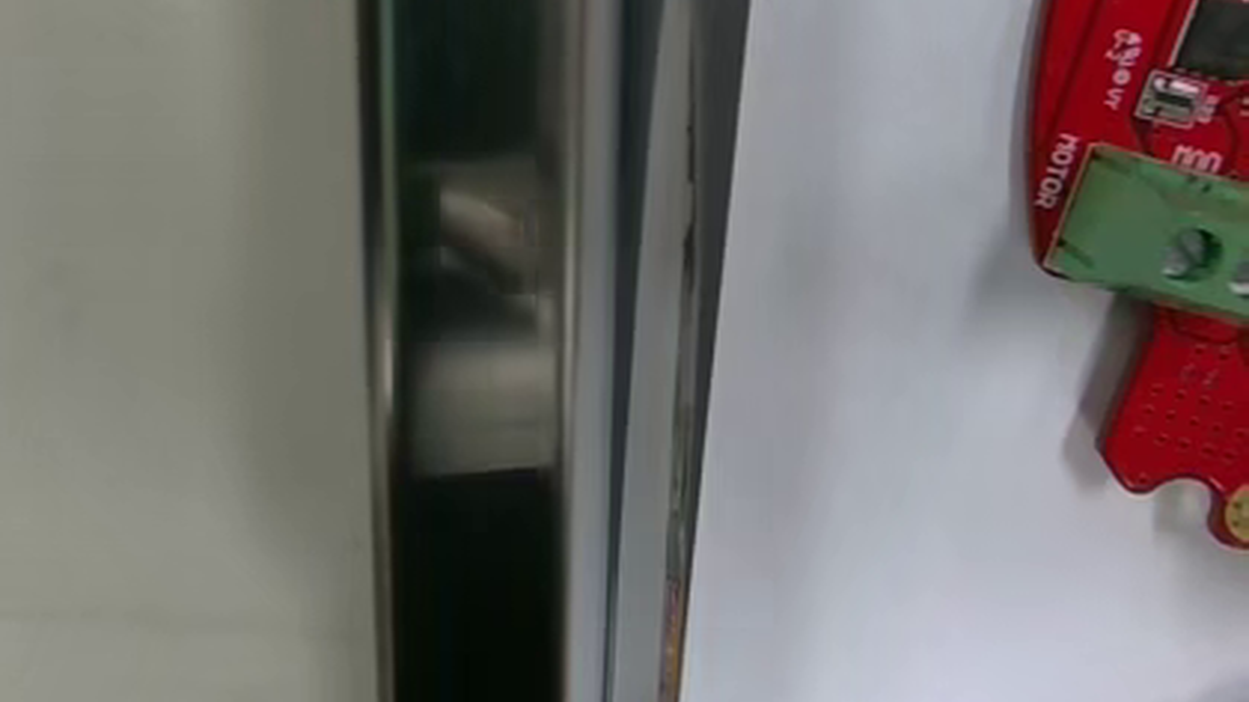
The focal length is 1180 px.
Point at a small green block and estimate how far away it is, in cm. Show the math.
Location: (1122, 224)
Opposite edges: (1145, 299), (1179, 170)
Span in pixels = sqrt((1179 - 1145)^2 + (299 - 170)^2) = 133 px
Physical span ≈ 1.2 cm
Distance = focal length * physical span / span in pixels = 1180 * 1.2 / 133 = 10.6 cm
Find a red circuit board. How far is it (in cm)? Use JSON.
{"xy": [1146, 4], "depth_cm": 10.2}
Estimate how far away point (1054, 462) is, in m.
0.12
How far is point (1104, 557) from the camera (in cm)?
12.2
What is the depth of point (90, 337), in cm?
11.7
